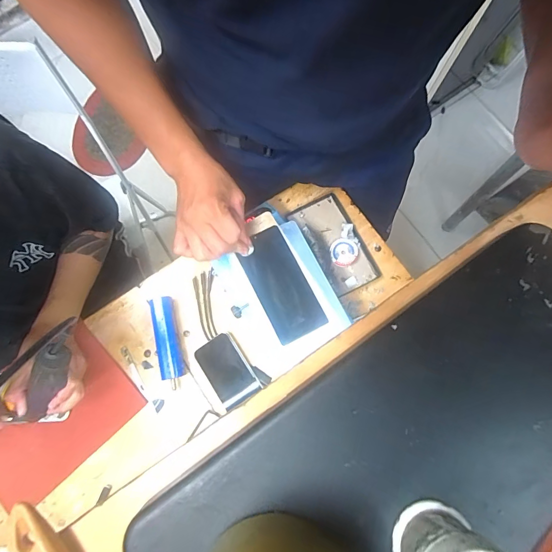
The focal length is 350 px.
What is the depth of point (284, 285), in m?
0.464
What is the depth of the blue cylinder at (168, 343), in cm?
57.7
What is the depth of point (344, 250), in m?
0.601
